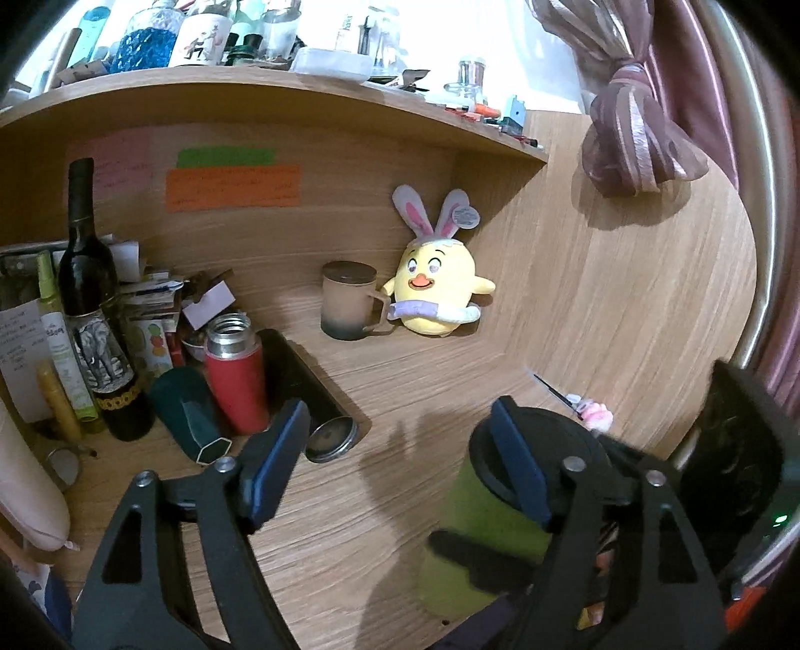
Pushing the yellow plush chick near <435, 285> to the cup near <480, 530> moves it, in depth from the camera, closer
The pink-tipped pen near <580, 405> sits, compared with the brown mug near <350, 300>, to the right in the photo.
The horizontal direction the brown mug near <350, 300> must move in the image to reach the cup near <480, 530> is right.
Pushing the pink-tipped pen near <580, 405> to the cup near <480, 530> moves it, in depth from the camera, closer
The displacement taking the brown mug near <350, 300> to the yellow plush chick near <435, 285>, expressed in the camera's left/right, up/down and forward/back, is 14 cm right, 3 cm up and 4 cm forward.
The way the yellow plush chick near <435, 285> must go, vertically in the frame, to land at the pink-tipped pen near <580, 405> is down.
